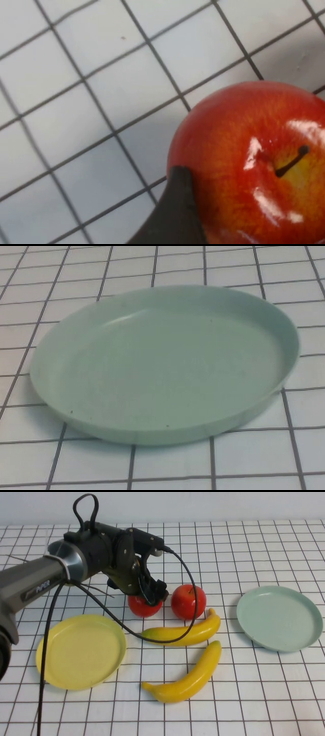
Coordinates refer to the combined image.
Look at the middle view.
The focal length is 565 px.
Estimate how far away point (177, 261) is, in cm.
59.5
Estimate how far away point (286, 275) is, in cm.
53.6
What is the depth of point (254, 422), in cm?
36.8
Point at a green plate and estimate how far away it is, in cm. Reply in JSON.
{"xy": [164, 361], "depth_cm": 42.8}
